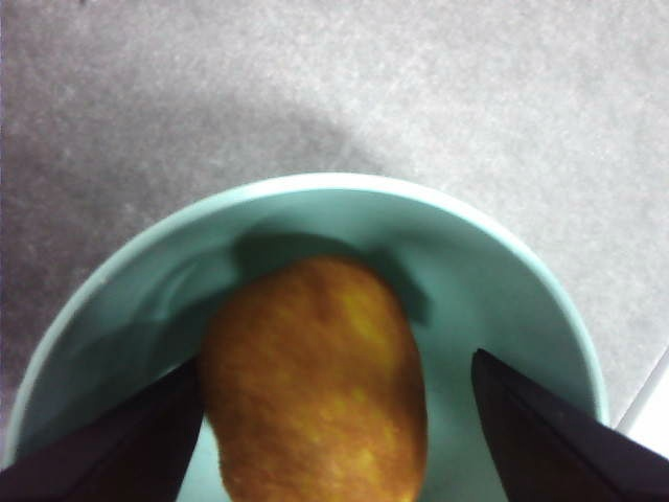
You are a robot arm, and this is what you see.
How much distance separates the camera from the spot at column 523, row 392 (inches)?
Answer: 3.8 in.
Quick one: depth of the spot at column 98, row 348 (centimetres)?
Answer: 9.9 cm, roughly.
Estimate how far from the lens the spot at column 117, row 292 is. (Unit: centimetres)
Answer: The spot at column 117, row 292 sits about 9.4 cm away.
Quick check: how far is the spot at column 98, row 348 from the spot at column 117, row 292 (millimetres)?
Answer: Best guess: 14 mm.
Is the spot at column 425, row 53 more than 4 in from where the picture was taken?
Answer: yes
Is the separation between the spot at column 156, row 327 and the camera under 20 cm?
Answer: yes
